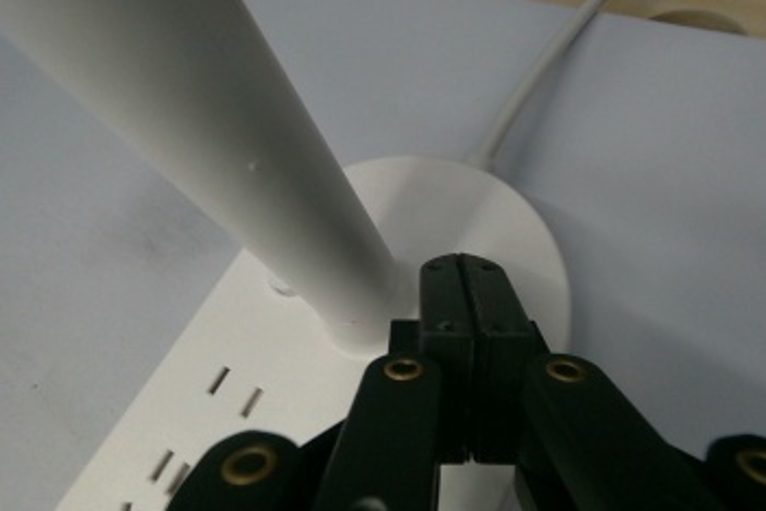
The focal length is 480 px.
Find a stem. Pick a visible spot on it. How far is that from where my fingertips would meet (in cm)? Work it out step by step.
Where the fingertips would meet: at (447, 285), depth ~ 11.2 cm
Stem: at (221, 160), depth ~ 6.0 cm
Ahead = object depth - fingertip depth = 6.0 - 11.2 = -5.2 cm
Right of the fingertips ~ -3.3 cm
Down from the fingertips ~ -1.9 cm
Distance = sqrt(ahead**2 + right**2 + down**2) = sqrt((-5.2)**2 + (-3.3)**2 + (-1.9)**2) = 6.4 cm
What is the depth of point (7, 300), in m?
0.204
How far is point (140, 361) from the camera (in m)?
0.171
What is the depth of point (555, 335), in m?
0.111
